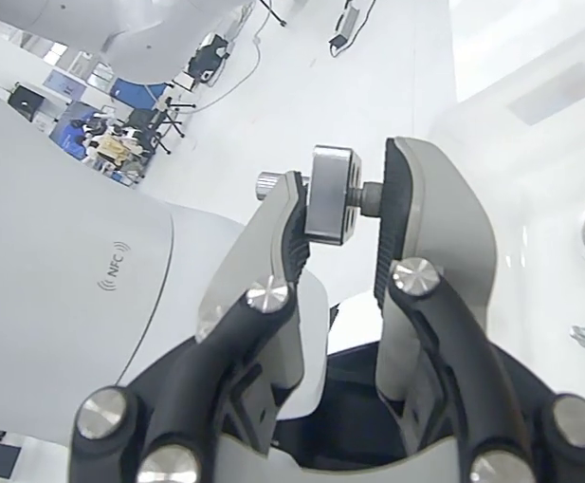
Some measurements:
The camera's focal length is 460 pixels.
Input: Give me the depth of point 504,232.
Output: About 357 millimeters.
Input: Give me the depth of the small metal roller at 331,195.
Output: About 119 millimeters.
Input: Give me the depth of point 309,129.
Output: About 2828 millimeters.
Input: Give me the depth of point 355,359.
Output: About 938 millimeters.
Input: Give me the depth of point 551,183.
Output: About 334 millimeters.
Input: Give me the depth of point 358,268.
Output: About 1848 millimeters.
